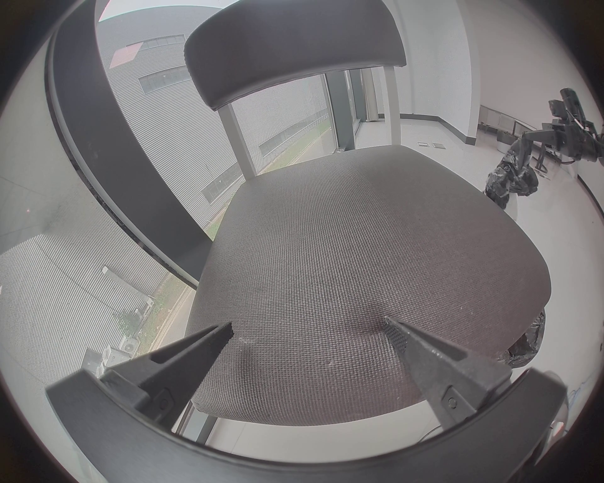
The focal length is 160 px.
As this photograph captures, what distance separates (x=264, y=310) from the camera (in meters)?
0.117

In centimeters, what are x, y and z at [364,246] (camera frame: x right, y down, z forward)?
(5.4, 0.4, 13.6)

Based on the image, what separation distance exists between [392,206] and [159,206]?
0.893ft

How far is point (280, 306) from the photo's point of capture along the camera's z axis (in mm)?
116

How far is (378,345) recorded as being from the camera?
0.084m

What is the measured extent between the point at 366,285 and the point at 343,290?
1.7 centimetres

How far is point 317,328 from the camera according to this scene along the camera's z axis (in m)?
0.099

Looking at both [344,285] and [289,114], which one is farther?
[289,114]

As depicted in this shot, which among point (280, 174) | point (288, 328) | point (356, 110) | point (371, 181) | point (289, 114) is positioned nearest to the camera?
point (288, 328)

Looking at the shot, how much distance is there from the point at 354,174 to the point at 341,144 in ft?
4.491

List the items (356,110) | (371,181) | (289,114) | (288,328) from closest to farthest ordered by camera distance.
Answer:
(288,328) → (371,181) → (289,114) → (356,110)

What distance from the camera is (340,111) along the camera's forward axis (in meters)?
1.097

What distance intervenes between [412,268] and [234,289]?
150 mm

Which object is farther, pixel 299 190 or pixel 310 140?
pixel 310 140

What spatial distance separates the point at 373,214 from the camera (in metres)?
0.155

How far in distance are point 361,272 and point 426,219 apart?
0.098 meters

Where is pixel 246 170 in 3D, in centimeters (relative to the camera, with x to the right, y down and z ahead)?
(-12.3, -15.8, 33.3)

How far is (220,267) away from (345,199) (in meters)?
0.156

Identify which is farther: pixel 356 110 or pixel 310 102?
pixel 356 110

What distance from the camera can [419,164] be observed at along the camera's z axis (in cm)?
21.2

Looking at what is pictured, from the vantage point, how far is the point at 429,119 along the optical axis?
1.841 m

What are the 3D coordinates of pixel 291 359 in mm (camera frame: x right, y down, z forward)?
(-6, 75, 90)

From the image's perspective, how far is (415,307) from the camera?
91mm
